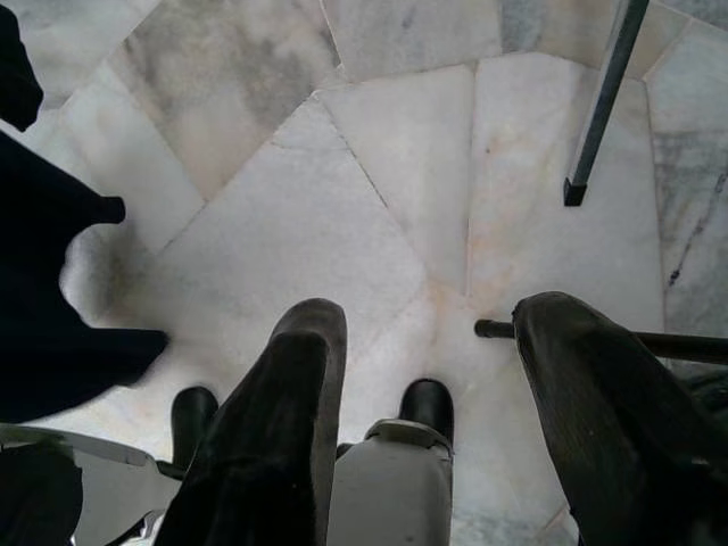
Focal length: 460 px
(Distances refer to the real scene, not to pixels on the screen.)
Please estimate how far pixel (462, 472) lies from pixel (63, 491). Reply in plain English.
distance from pixel (462, 472) to pixel (63, 491) is roughly 0.460 meters
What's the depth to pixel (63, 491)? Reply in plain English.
From the viewpoint of this photo, pixel (63, 491) is 0.325 meters away.
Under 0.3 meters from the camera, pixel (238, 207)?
no
